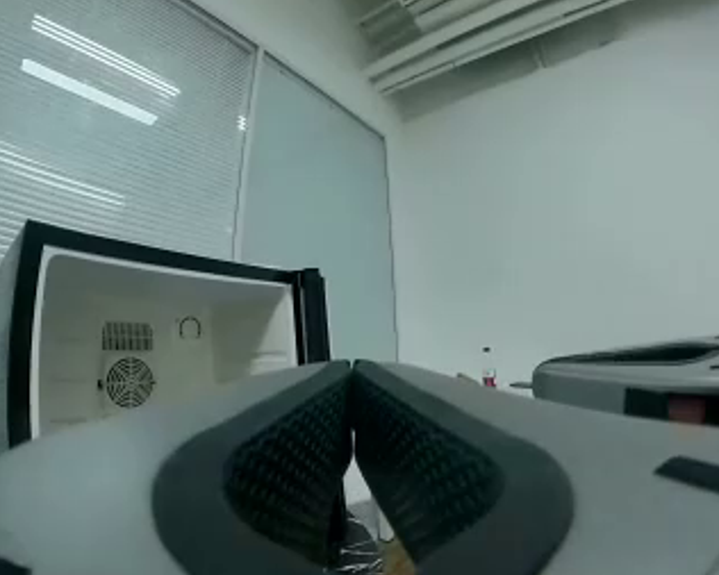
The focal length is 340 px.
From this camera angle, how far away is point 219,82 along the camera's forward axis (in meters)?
1.144

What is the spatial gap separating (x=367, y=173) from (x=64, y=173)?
1569 mm

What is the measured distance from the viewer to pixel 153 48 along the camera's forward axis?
0.897m

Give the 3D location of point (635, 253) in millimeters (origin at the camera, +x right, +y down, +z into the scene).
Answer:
(1430, -93, 1530)

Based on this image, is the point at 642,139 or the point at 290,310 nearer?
the point at 290,310

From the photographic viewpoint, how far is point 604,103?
1.574 meters

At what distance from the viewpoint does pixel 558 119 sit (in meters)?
1.745

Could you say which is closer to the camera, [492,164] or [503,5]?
[503,5]

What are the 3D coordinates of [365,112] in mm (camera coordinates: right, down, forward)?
(44, -1116, 1997)

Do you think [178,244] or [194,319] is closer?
[194,319]

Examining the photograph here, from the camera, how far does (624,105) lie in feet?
4.929

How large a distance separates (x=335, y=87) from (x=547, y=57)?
1.457 metres

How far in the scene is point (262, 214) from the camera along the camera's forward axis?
1326mm

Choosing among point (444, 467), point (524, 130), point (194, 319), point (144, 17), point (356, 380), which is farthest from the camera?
point (524, 130)

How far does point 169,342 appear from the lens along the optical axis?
0.598 m

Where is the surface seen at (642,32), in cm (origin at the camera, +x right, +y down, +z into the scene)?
(180.6, -141.4, 136.6)

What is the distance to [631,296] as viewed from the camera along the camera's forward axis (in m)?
1.547

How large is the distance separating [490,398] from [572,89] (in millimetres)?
2373

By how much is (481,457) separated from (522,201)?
6.932 feet

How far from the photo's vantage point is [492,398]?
0.281 ft

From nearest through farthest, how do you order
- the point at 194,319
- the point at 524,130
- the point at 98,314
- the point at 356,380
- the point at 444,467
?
the point at 444,467, the point at 356,380, the point at 98,314, the point at 194,319, the point at 524,130

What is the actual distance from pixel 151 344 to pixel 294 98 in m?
1.392

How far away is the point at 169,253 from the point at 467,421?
0.428 meters
